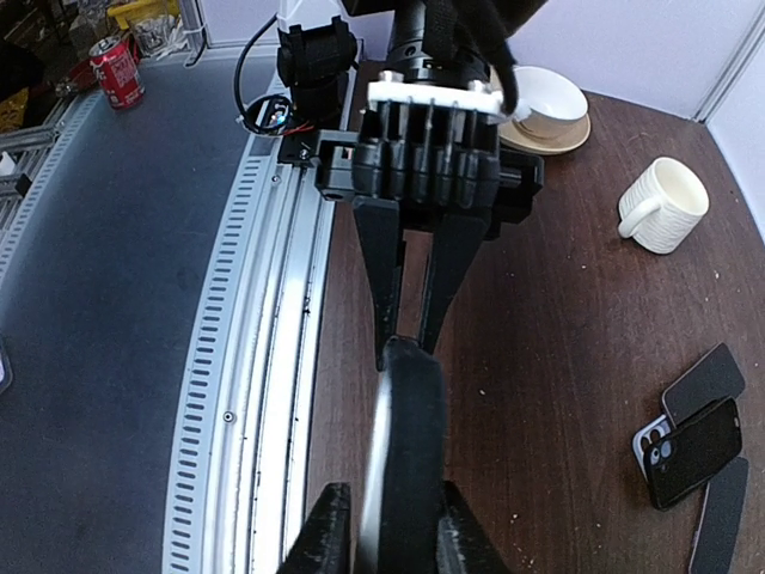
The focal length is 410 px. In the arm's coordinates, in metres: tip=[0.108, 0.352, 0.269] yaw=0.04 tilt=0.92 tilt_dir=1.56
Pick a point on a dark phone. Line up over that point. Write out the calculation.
Dark phone: at (686, 457)
Spot straight below the gripper: (395, 501)
Gap right in the picture: about 0.317 m
Gap up in the picture: about -0.005 m (measured parallel to the ground, though from here the point appears above the landing spot)
Picture right, in the arm's axes = (cos(yaw), sin(yaw)) = (cos(0.04), sin(0.04)) = (0.999, 0.040)
Picture up, in the arm's axes = (-sin(yaw), cos(yaw)) = (-0.040, 0.999)
Move = gap right * picture right + gap up * picture up = 0.317 * (0.999, 0.040) + (-0.005) * (-0.040, 0.999) = (0.317, 0.008) m
Goal = tip + move = (0.108, 0.352) + (0.317, 0.008) = (0.425, 0.360) m
Distance to move = sqrt(0.317^2 + 0.008^2) = 0.317 m
Lined up before moving (within 0.02 m)? 0.317 >= 0.02, so no
